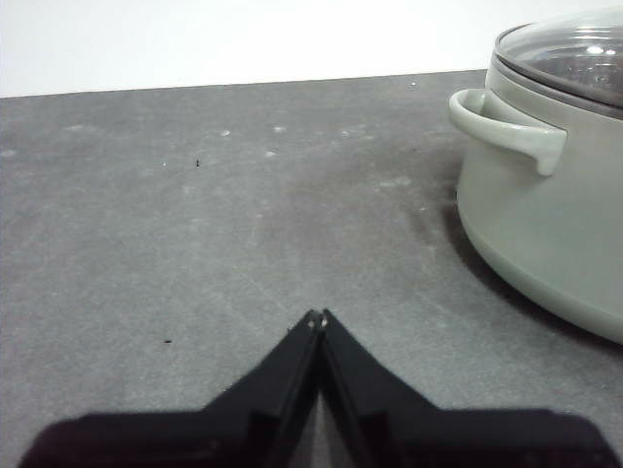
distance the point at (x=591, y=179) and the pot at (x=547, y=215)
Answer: Around 3.0 centimeters.
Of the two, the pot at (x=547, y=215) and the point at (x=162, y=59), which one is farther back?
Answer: The point at (x=162, y=59) is farther.
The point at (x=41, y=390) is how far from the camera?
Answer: 24.3 centimeters.
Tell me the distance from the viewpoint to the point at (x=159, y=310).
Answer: Looks like 29.1 centimeters.
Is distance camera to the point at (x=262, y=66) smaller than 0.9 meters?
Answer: Yes
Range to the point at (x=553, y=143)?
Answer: Its depth is about 21.4 centimeters.
